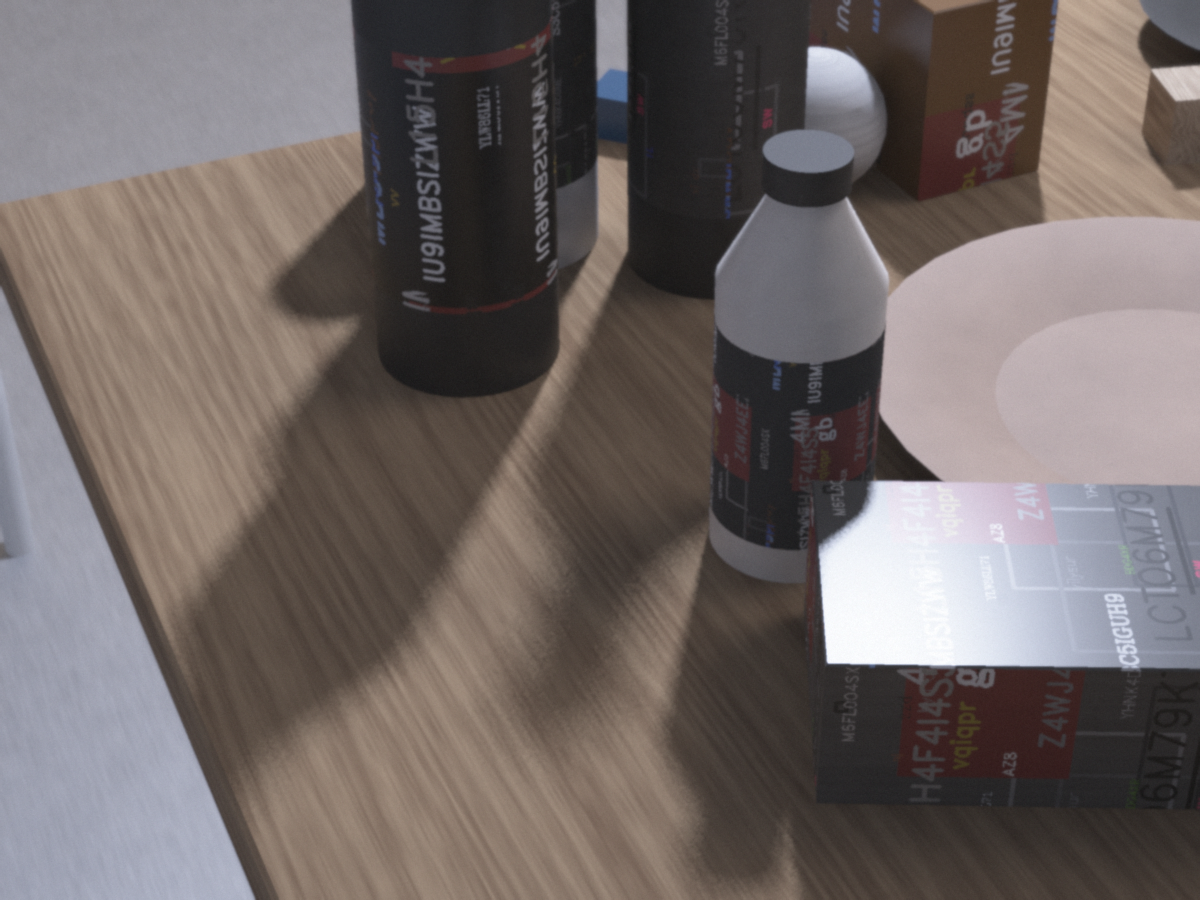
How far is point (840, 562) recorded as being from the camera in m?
0.71

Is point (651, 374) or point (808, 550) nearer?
point (808, 550)

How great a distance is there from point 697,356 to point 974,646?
27.2 centimetres

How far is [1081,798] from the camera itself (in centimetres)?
70.3

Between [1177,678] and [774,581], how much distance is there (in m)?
0.17

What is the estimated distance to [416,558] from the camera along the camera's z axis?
81.3cm

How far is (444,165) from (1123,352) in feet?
0.96

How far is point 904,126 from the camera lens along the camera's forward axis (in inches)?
40.08

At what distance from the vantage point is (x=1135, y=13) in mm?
1193

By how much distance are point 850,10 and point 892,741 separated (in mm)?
454

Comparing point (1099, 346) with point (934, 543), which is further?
point (1099, 346)

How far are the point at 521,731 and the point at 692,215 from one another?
0.28 metres

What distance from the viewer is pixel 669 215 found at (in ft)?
3.09

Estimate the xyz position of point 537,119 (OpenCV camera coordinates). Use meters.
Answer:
(-0.024, -0.126, 0.845)

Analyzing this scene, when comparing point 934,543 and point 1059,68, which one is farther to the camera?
point 1059,68

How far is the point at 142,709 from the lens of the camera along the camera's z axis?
1951 millimetres

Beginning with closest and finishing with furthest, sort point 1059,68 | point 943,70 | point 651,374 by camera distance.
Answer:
point 651,374, point 943,70, point 1059,68

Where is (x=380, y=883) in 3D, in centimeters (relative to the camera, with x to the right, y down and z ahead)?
(-6.7, 13.3, 68.2)

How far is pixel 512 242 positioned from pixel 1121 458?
24.9cm

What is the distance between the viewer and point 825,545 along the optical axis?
721 millimetres

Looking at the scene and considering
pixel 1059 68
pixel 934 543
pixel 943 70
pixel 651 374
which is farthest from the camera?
pixel 1059 68

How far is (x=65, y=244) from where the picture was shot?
100.2cm

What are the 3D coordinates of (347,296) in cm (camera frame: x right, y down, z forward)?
(-11.0, -6.7, 96.3)
